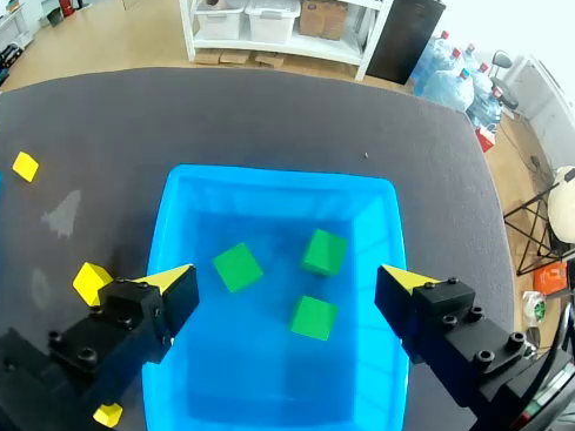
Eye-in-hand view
Prompt: camera to the point at <302, 344> distance pls
A. 0.11 meters
B. 0.19 meters
C. 0.64 meters
D. 0.35 meters
Response: B

Prompt: Q: distance between the point at <247, 181> and the point at <302, 344>?
A. 0.06 meters
B. 0.14 meters
C. 0.09 meters
Response: B

Prompt: Say the depth of the point at <260, 132>.
A. 0.27 meters
B. 0.16 meters
C. 0.81 meters
D. 0.47 meters
Response: A

Prompt: Compute the depth of the point at <453, 38> in camera coordinates.
A. 1.16 meters
B. 3.42 meters
C. 1.99 meters
D. 5.88 meters
Response: A

Prompt: Which is the more distant of the point at <247, 181> and the point at <487, 105>?
A. the point at <487, 105>
B. the point at <247, 181>
Response: A

